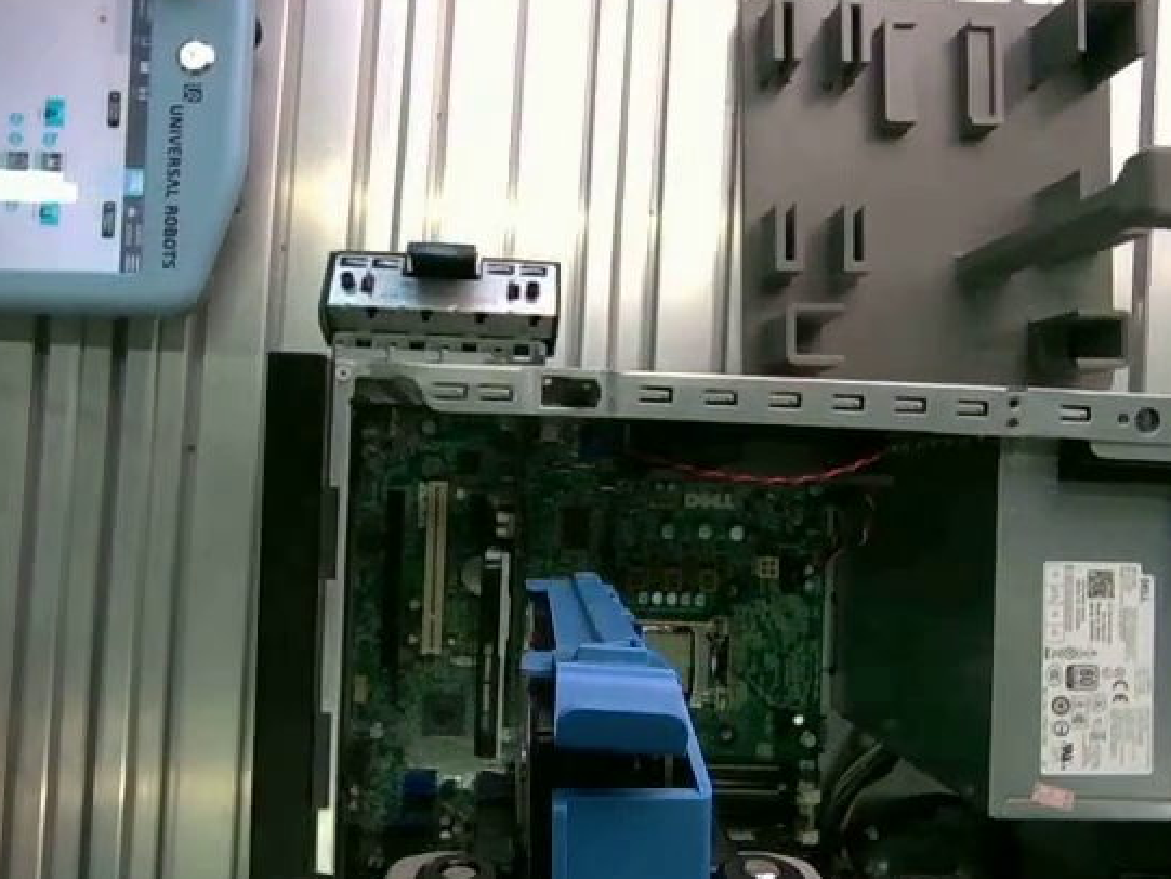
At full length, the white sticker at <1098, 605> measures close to 8 cm.
